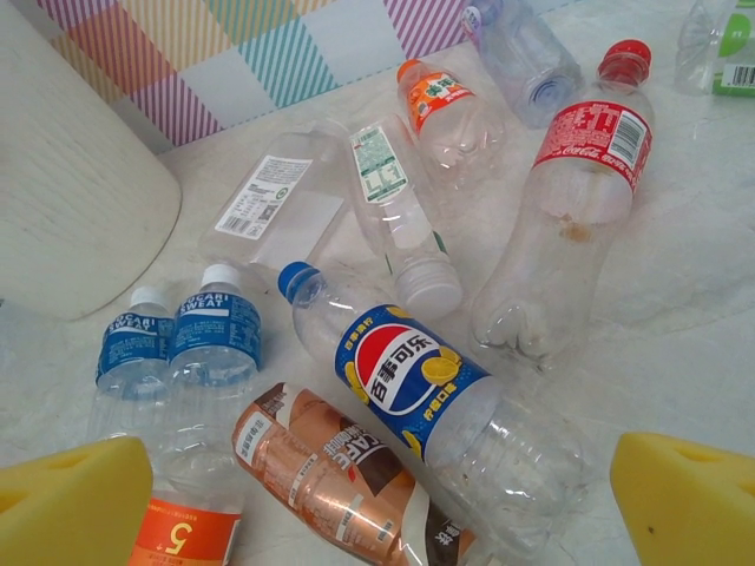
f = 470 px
How far do I shift left or right to line up with the plastic bottles located at [396, 208] in metres? Answer in JSON. Use signs: + is right.
Answer: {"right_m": 0.014}
From the jaws, how far left or right is the blue-labelled cola bottle located at [408, 377] in metres? Answer in JSON. Positive means right.
Answer: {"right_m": 0.016}
Estimate how much forward motion is left before the fingertips draw even with the plastic bottles located at [396, 208]. Answer in metres. Answer in JSON.
Answer: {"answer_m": 0.233}
